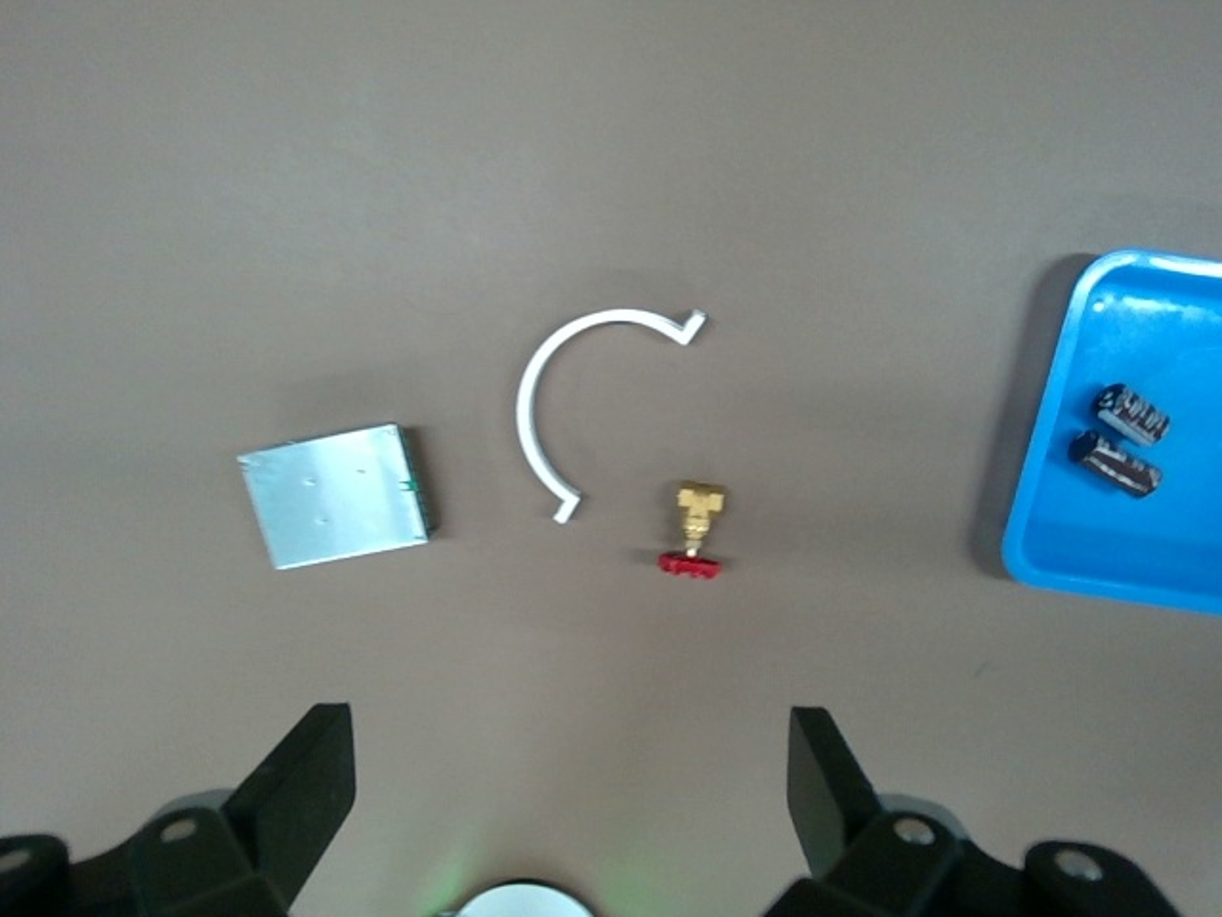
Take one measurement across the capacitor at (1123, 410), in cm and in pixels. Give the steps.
Real size ≈ 5.6 cm
Edges: (1099, 393), (1162, 437)
Apparent size = √((1162 − 1099)² + (437 − 393)²) = 77 px
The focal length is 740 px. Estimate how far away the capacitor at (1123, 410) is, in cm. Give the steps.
Depth = focal length × real size ÷ apparent size = 740 × 5.6 ÷ 77 = 53.8 cm
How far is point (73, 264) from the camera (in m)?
0.588
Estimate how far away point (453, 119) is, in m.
0.554
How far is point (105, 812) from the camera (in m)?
0.705
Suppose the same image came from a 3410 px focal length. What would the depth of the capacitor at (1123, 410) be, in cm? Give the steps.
Depth = focal length × real size ÷ apparent size = 3410 × 5.6 ÷ 77 = 248.0 cm
